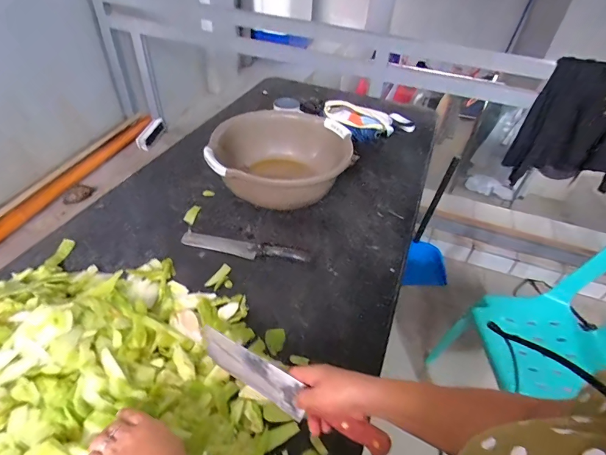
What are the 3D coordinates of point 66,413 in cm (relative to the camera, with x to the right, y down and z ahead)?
(-31.9, 25.1, 48.0)

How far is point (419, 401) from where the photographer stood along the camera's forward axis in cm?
41.5

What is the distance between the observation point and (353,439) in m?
0.45

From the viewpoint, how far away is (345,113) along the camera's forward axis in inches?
44.84

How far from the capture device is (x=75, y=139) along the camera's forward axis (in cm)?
187.1

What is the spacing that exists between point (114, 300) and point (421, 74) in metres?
1.37

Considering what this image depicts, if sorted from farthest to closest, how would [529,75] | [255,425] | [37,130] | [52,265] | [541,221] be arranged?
1. [541,221]
2. [37,130]
3. [529,75]
4. [52,265]
5. [255,425]

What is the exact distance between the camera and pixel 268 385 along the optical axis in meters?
0.49

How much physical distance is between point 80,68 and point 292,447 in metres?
1.96

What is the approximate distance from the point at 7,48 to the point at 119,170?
70.2 centimetres

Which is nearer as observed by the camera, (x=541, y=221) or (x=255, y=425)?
(x=255, y=425)

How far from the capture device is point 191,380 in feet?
1.78

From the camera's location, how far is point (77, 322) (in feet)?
1.77

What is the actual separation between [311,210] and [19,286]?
603 millimetres

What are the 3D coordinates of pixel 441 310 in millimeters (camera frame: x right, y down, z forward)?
(707, 423, 1818)

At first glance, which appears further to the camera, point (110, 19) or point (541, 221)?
point (541, 221)

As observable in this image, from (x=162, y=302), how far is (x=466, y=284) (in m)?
1.60

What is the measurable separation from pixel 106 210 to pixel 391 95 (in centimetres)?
126.2

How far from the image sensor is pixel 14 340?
48.3 cm

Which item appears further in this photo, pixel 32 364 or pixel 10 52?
pixel 10 52

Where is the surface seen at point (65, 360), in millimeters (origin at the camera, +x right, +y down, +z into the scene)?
(-335, 188, 502)

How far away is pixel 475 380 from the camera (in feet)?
4.56

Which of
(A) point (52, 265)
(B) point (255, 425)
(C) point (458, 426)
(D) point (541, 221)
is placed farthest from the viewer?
(D) point (541, 221)
